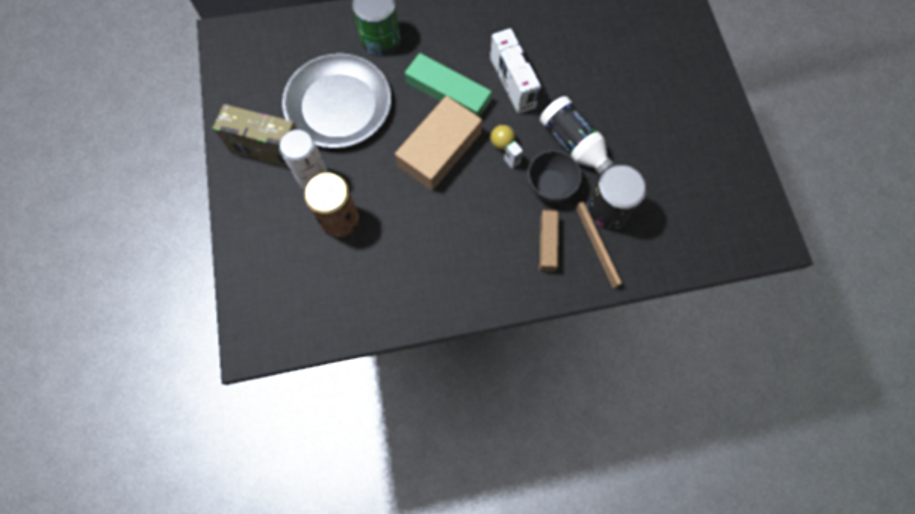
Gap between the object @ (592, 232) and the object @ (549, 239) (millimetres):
42
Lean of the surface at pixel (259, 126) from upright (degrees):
90
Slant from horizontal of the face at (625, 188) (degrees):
0
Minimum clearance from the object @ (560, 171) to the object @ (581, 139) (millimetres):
9
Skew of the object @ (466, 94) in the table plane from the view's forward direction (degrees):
59
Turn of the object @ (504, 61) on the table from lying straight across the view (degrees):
68
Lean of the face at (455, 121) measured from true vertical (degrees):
90
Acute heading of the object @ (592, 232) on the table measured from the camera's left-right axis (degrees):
70
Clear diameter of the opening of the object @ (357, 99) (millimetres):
184
